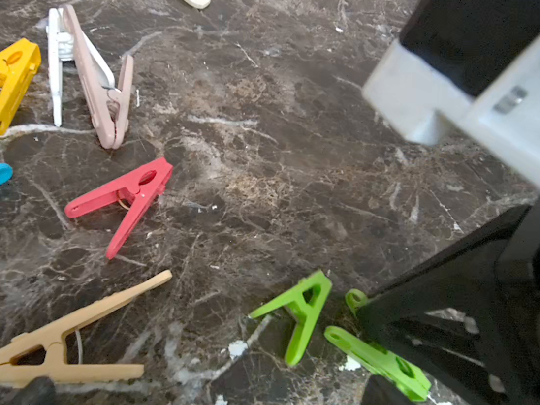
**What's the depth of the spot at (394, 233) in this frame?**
233 millimeters

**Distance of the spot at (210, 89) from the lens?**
220 millimeters

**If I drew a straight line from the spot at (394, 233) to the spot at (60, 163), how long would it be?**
205 millimeters

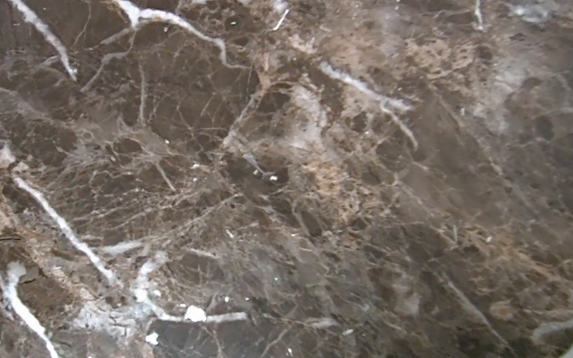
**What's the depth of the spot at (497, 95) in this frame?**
208 millimeters

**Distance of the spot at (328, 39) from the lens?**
226 millimeters

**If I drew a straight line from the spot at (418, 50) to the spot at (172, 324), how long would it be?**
168 millimeters

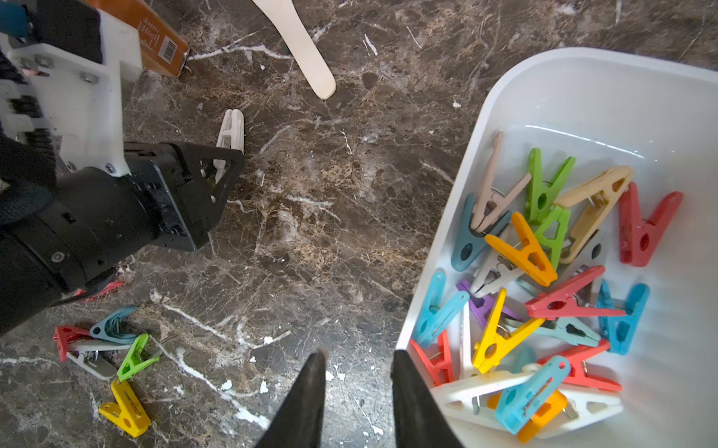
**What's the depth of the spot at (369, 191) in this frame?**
234 millimeters

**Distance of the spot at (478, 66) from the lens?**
227 millimeters

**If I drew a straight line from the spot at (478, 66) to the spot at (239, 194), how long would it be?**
257 millimeters

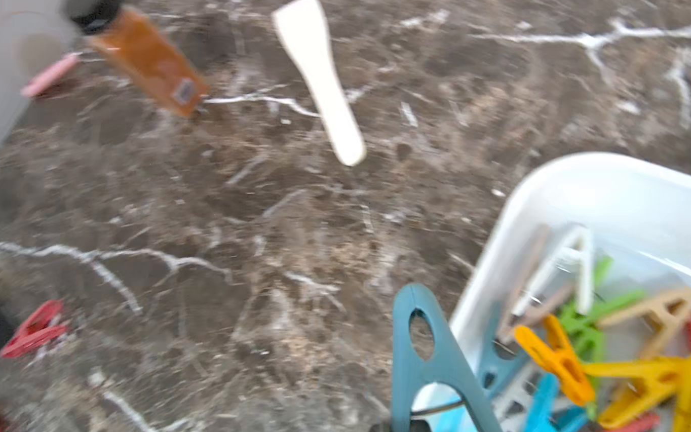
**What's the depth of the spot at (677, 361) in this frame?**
149 millimeters

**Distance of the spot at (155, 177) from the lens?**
374 millimeters

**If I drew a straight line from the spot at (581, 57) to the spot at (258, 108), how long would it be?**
296 millimeters

